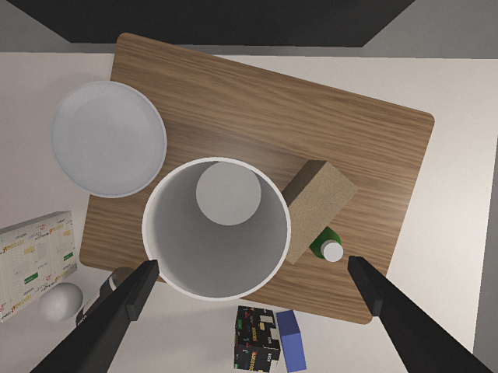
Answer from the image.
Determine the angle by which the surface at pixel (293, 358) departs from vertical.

90°

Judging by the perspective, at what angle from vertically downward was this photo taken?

7°

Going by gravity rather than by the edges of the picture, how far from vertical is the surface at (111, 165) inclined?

90°

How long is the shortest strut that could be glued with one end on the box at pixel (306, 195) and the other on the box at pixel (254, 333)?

14.1 centimeters

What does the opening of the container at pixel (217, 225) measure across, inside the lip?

13.3 centimeters

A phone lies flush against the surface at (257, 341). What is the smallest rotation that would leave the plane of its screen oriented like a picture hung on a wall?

0°

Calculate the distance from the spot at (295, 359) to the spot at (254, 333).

9.2 centimeters

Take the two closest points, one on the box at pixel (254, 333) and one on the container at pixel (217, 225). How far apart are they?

15.8 centimeters

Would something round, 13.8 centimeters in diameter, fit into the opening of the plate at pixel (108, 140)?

yes

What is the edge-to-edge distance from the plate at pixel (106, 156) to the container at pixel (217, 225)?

6.4 centimeters

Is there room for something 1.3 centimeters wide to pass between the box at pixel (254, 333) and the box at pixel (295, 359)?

no

